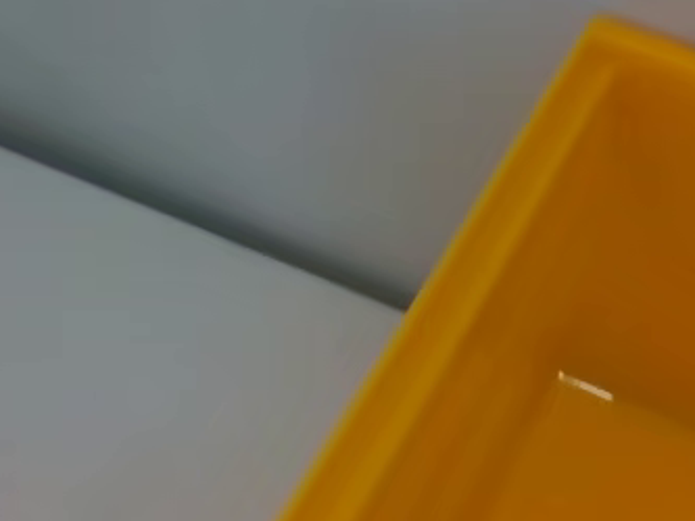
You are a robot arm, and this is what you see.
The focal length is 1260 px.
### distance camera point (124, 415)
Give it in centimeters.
35.0 centimeters

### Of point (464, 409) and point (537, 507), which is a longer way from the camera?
Point (537, 507)

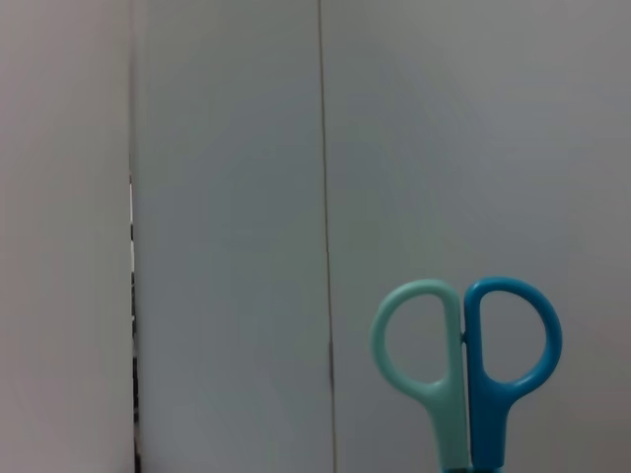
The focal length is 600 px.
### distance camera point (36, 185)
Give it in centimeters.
73.4 centimeters

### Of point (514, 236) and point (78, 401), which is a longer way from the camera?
Point (78, 401)

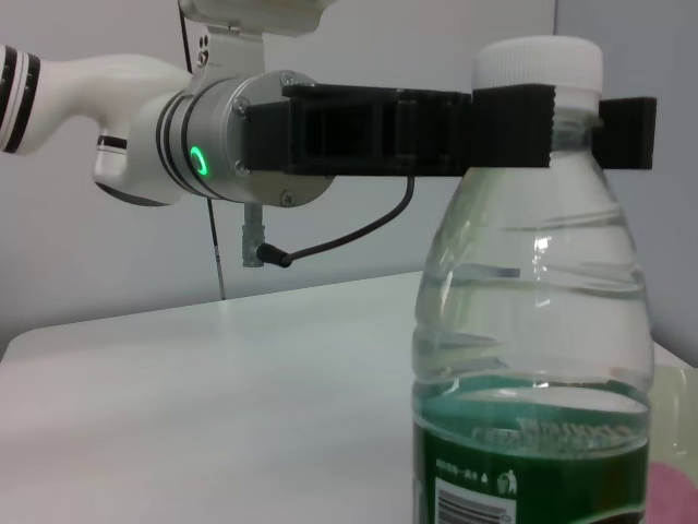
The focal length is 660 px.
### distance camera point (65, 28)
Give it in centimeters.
62.1 centimeters

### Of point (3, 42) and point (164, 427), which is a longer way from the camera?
Point (3, 42)

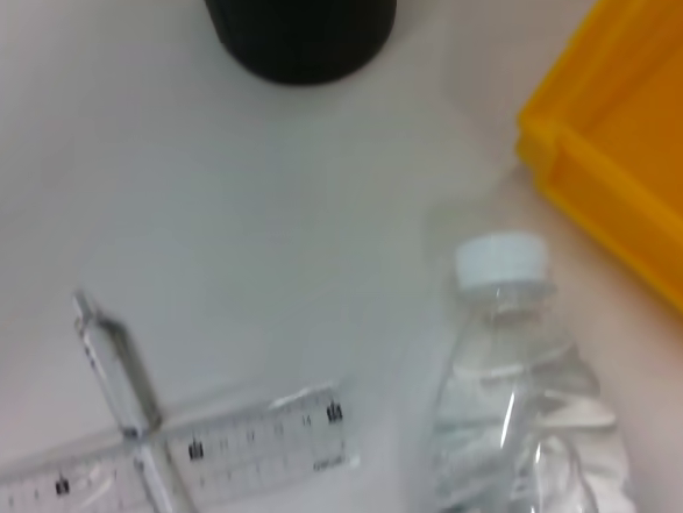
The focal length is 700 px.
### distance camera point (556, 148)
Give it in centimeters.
22.0 centimeters

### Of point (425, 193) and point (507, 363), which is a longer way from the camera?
Point (425, 193)

